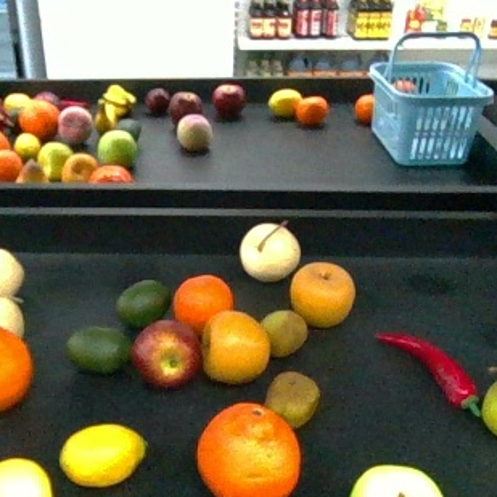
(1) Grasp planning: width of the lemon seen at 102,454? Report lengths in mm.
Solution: about 84 millimetres
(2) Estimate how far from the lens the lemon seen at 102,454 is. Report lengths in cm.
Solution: about 61.8 centimetres
